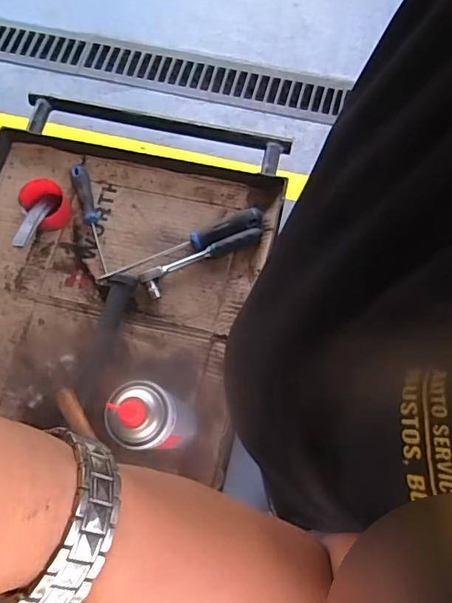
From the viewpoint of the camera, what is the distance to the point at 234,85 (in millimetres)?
1782

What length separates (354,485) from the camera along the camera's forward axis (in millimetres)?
397

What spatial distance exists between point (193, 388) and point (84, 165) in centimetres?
39.5

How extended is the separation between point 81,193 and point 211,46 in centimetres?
133.7

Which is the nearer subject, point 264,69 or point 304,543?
point 304,543

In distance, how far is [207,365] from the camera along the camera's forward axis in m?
0.665

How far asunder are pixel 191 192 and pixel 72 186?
0.609 ft

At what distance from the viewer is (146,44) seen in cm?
180.0

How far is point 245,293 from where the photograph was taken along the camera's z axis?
27.39 inches

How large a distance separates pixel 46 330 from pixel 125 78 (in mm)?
1372

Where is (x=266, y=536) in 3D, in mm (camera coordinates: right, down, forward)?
(21, 120, 245)

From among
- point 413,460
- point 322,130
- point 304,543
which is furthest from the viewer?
point 322,130

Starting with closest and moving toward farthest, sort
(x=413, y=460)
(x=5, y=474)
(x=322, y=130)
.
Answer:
(x=5, y=474), (x=413, y=460), (x=322, y=130)

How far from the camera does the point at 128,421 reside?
0.442m

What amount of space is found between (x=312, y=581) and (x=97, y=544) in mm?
148

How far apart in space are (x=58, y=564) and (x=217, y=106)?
1.791 metres

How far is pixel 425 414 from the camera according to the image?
0.669ft

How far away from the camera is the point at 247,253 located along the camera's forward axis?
707mm

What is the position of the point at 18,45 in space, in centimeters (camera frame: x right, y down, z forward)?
(-78.4, -96.5, 180.8)

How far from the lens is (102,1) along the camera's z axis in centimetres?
190.0

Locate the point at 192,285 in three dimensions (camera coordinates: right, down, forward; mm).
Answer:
(-49, -23, 702)

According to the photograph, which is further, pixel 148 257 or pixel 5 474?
pixel 148 257
